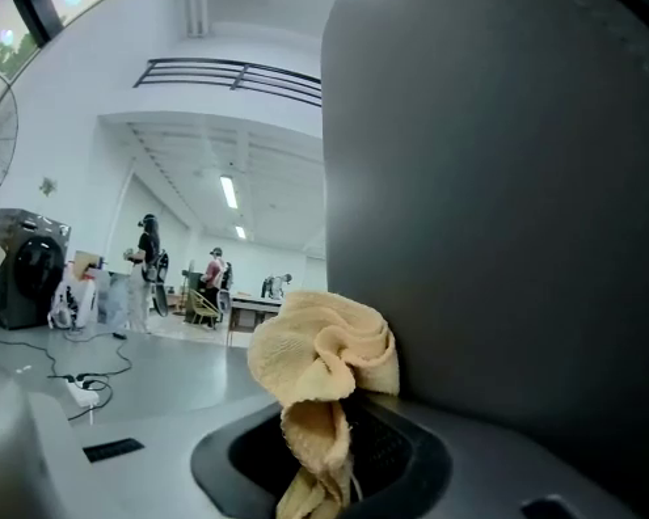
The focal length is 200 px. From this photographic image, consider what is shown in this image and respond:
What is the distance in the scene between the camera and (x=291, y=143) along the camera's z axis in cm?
261.3

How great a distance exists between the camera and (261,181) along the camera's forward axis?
3644 mm

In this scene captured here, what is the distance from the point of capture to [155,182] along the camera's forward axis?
342.8cm

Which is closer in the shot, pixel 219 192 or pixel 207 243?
pixel 219 192

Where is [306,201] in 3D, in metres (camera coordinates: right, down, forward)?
(-0.389, -1.245, 4.188)

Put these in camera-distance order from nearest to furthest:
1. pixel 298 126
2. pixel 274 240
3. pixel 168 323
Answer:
pixel 298 126 < pixel 168 323 < pixel 274 240

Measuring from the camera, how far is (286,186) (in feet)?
12.275

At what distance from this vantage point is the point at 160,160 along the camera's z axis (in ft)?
9.775

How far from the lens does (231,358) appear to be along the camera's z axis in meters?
1.322

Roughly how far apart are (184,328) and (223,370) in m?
2.783

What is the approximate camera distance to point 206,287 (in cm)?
342.7

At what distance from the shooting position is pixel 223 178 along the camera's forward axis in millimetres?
3045

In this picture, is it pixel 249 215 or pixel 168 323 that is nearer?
pixel 168 323

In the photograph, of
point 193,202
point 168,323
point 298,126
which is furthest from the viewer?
point 193,202

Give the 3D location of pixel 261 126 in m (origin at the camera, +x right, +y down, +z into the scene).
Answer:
(-0.717, -1.549, 2.068)

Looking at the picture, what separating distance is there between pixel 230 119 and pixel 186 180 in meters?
2.522

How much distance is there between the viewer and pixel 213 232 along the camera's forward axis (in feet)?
19.117

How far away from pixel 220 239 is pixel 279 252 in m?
1.923

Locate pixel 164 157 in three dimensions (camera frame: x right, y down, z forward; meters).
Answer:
(-2.879, -1.934, 2.918)

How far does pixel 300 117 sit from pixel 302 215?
285.1cm

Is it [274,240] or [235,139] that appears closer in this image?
[235,139]

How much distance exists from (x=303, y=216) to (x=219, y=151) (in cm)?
251.9

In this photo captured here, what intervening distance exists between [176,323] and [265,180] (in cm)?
326.5
